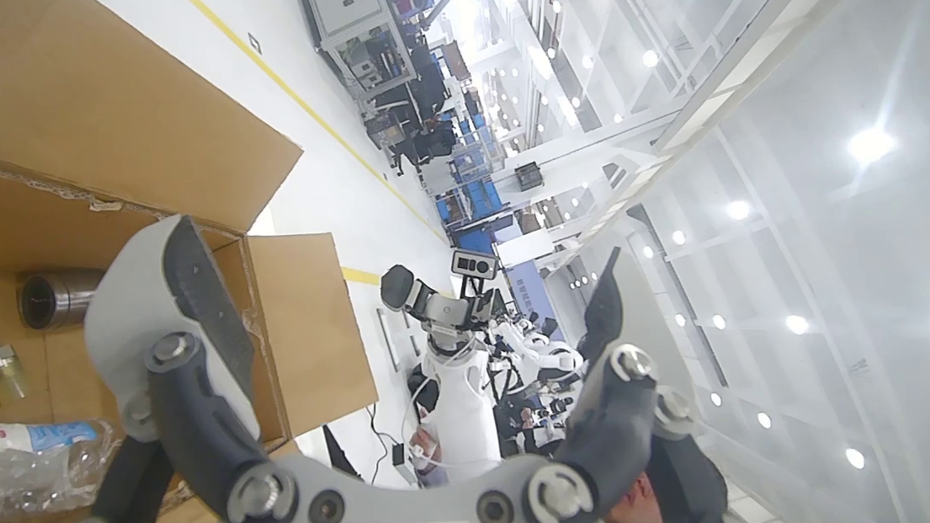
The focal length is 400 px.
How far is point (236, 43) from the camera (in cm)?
243.9
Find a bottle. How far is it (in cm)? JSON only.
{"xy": [2, 466], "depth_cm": 26.2}
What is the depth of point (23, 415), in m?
0.322
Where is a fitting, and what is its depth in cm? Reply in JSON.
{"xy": [4, 368], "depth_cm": 31.0}
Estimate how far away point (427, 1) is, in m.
4.653
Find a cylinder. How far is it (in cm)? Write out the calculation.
Location: (53, 299)
Edge pixels: (60, 271), (64, 326)
Apparent size = √((64 − 60)² + (326 − 271)²) = 55 px
Actual size ≈ 5.1 cm
Depth = focal length × actual size ÷ apparent size = 400 × 5.1 ÷ 55 = 37.1 cm
